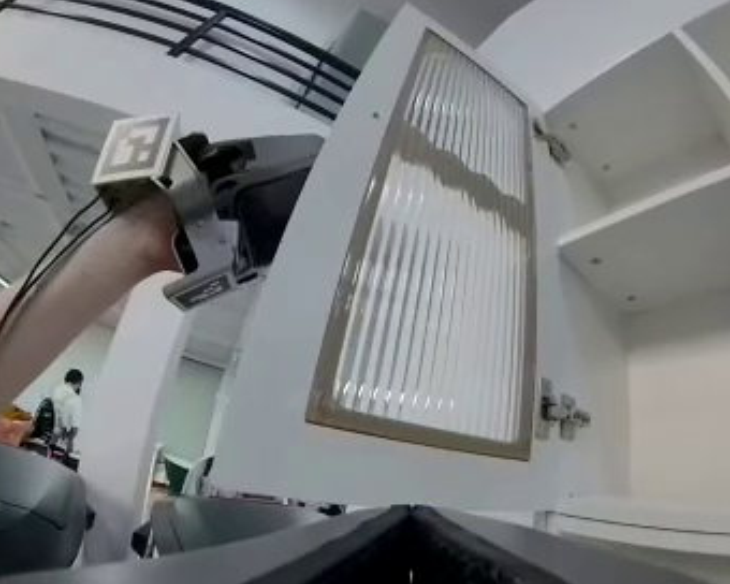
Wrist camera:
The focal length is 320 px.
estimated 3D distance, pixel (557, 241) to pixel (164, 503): 967 millimetres
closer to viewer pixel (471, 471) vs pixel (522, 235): pixel (471, 471)
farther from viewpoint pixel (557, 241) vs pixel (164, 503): pixel (164, 503)
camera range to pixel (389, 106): 321 millimetres
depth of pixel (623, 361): 403 millimetres
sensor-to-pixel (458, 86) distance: 397 millimetres
